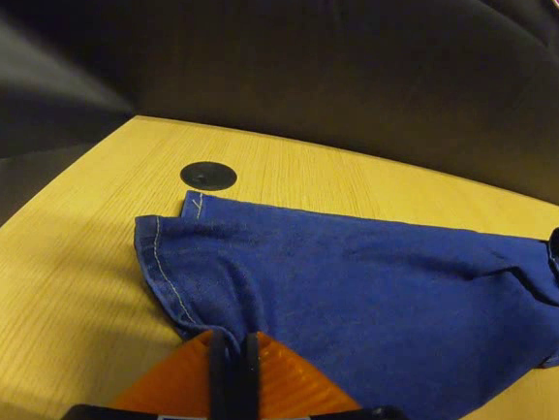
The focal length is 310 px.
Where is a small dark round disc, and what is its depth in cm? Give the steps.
Location: (207, 175)
Endpoints: (180, 176), (235, 176)
Size in pixels = 235 - 180 = 55 px
Real size ~ 5.0 cm
Depth = focal length * real size / size in pixels = 310 * 5.0 / 55 = 28.2 cm
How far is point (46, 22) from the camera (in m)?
0.229
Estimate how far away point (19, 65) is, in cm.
25.3
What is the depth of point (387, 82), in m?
0.257
